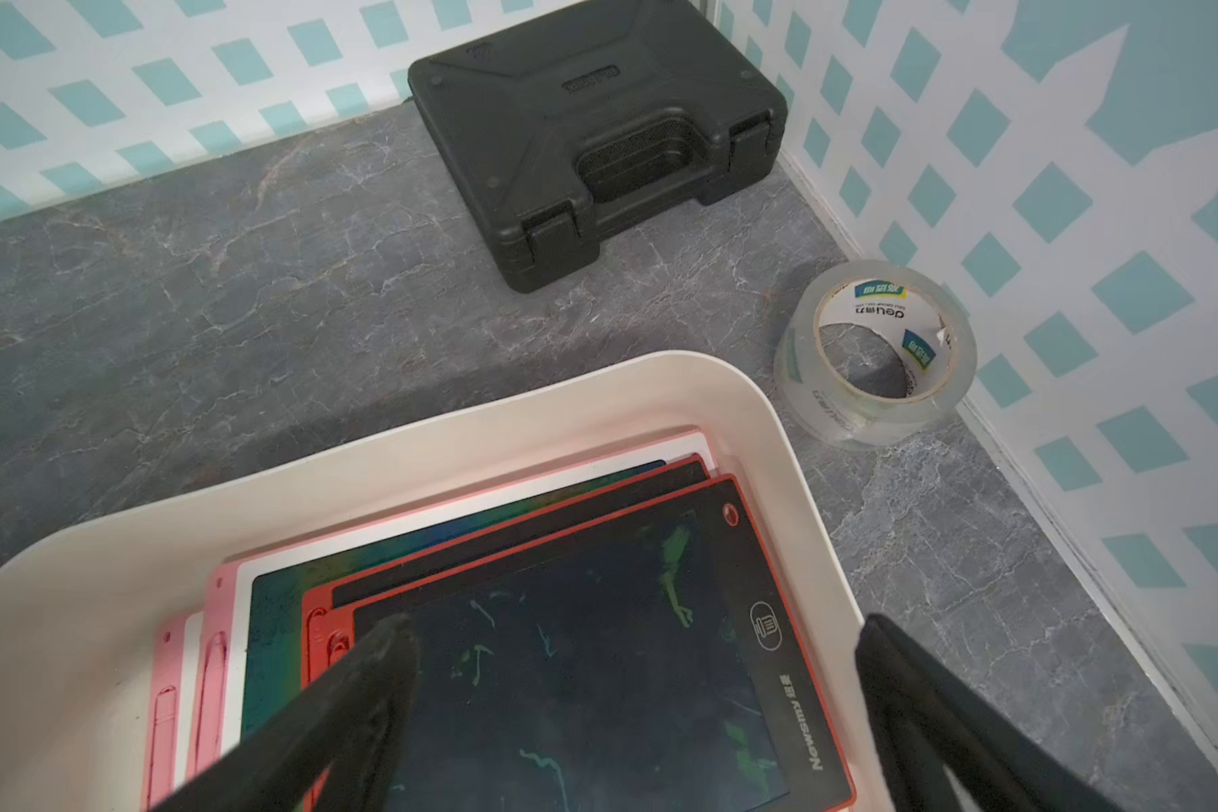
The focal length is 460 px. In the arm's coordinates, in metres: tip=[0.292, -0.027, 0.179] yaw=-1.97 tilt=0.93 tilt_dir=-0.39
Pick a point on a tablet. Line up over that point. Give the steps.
Tablet: at (620, 681)
Where the gripper would land: (646, 647)
Error right in the image ~ -0.013 m
Error up in the image ~ -0.013 m
Image right, in the arm's axes = (cos(yaw), sin(yaw)) = (cos(-1.97), sin(-1.97)) = (-0.389, -0.921)
Image up, in the arm's axes = (-sin(yaw), cos(yaw)) = (0.921, -0.389)
Move = error right * image right + error up * image up = -0.013 * (-0.389, -0.921) + (-0.013) * (0.921, -0.389) = (-0.007, 0.017) m
Target = tip + move = (0.292, -0.027) + (-0.007, 0.017) = (0.285, -0.010) m
Length of the move = sqrt((-0.007)**2 + 0.017**2) = 0.018 m
Lined up already (within 0.02 m)? 0.018 < 0.02, so yes
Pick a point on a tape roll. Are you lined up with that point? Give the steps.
Tape roll: at (873, 294)
Where the gripper would land: (646, 647)
Error right in the image ~ 0.148 m
Error up in the image ~ 0.193 m
Image right, in the arm's axes = (cos(yaw), sin(yaw)) = (cos(-1.97), sin(-1.97)) = (-0.389, -0.921)
Image up, in the arm's axes = (-sin(yaw), cos(yaw)) = (0.921, -0.389)
Move = error right * image right + error up * image up = 0.148 * (-0.389, -0.921) + 0.193 * (0.921, -0.389) = (0.120, -0.211) m
Target = tip + move = (0.292, -0.027) + (0.120, -0.211) = (0.412, -0.238) m
Length of the move = sqrt(0.120**2 + (-0.211)**2) = 0.243 m
Lined up (within 0.02 m)? 0.243 >= 0.02, so no
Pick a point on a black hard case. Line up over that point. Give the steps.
Black hard case: at (597, 114)
Where the gripper would land: (646, 647)
Error right in the image ~ -0.034 m
Error up in the image ~ 0.313 m
Image right, in the arm's axes = (cos(yaw), sin(yaw)) = (cos(-1.97), sin(-1.97)) = (-0.389, -0.921)
Image up, in the arm's axes = (-sin(yaw), cos(yaw)) = (0.921, -0.389)
Move = error right * image right + error up * image up = -0.034 * (-0.389, -0.921) + 0.313 * (0.921, -0.389) = (0.301, -0.090) m
Target = tip + move = (0.292, -0.027) + (0.301, -0.090) = (0.593, -0.117) m
Length of the move = sqrt(0.301**2 + (-0.090)**2) = 0.314 m
Lined up already (within 0.02 m)? 0.314 >= 0.02, so no
